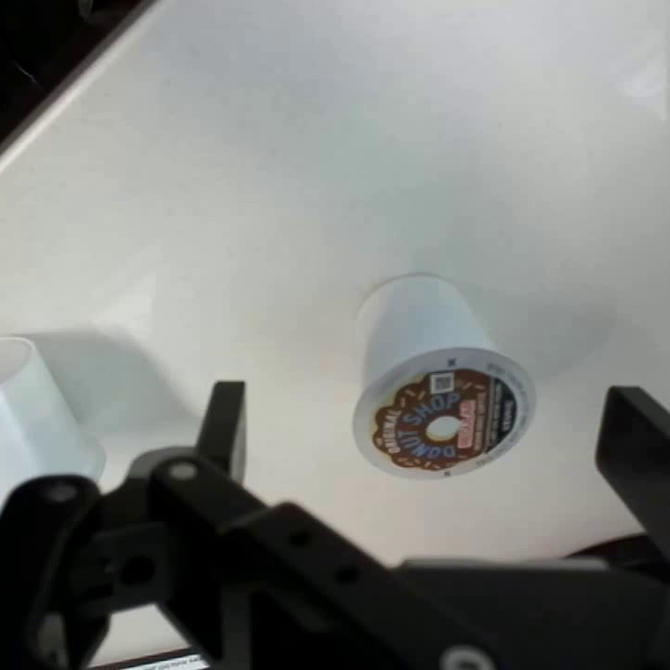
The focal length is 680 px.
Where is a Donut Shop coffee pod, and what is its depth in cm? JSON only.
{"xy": [444, 408], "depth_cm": 18.0}
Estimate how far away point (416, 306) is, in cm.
19.7
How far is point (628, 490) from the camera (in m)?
0.147
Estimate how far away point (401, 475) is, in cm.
19.7
